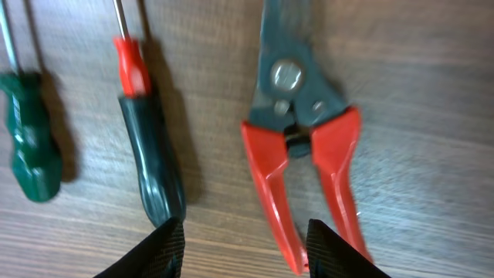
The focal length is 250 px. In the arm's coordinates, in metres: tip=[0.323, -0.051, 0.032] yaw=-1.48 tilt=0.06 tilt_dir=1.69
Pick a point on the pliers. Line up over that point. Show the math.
Pliers: at (299, 104)
Spot straight below the gripper: (249, 170)
Offset right in the picture ≈ 0.020 m
Offset up in the picture ≈ 0.040 m
Picture right, in the arm's axes = (cos(yaw), sin(yaw)) = (cos(-1.48), sin(-1.48)) = (0.091, -0.996)
Picture up, in the arm's axes = (-sin(yaw), cos(yaw)) = (0.996, 0.091)
Move = offset right * picture right + offset up * picture up = 0.020 * (0.091, -0.996) + 0.040 * (0.996, 0.091) = (0.042, -0.016) m
Target = tip + move = (0.323, -0.051) + (0.042, -0.016) = (0.365, -0.067) m
Length of the move = sqrt(0.042^2 + (-0.016)^2) = 0.045 m
Lined up already (within 0.02 m)? 0.045 >= 0.02, so no
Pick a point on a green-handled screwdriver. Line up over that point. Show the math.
Green-handled screwdriver: at (36, 158)
Spot straight below the gripper: (249, 170)
Offset right in the picture ≈ -0.110 m
Offset up in the picture ≈ 0.007 m
Picture right, in the arm's axes = (cos(yaw), sin(yaw)) = (cos(-1.48), sin(-1.48)) = (0.091, -0.996)
Picture up, in the arm's axes = (-sin(yaw), cos(yaw)) = (0.996, 0.091)
Move = offset right * picture right + offset up * picture up = -0.110 * (0.091, -0.996) + 0.007 * (0.996, 0.091) = (-0.003, 0.110) m
Target = tip + move = (0.323, -0.051) + (-0.003, 0.110) = (0.320, 0.059) m
Length of the move = sqrt((-0.003)^2 + 0.110^2) = 0.110 m
Lined up already (within 0.02 m)? 0.110 >= 0.02, so no
